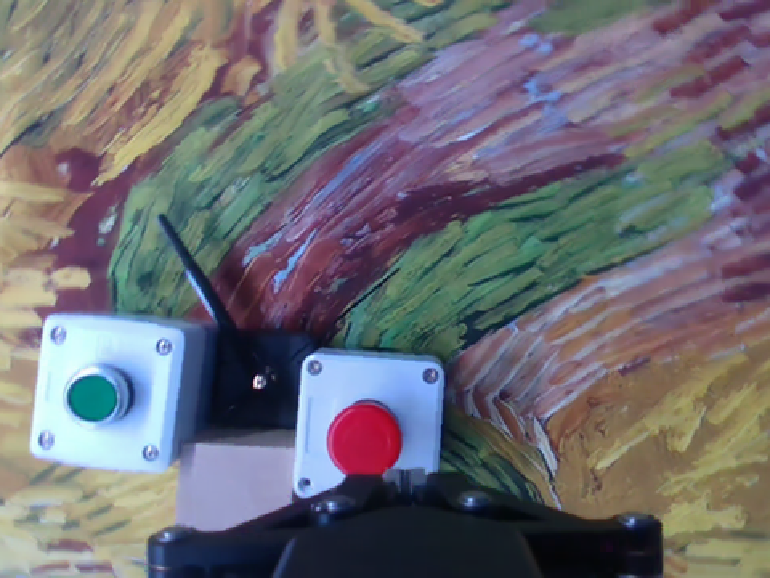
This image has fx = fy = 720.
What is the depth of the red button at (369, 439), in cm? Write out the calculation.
True span ≈ 3.3 cm
Opposite edges: (328, 439), (401, 439)
Span in the image = 401 - 328 = 73 px
Distance from the camera = focal length * true span / span in the image = 720 * 3.3 / 73 = 32.5 cm
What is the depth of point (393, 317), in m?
0.425
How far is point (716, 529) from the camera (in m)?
0.422
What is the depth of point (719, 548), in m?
0.422
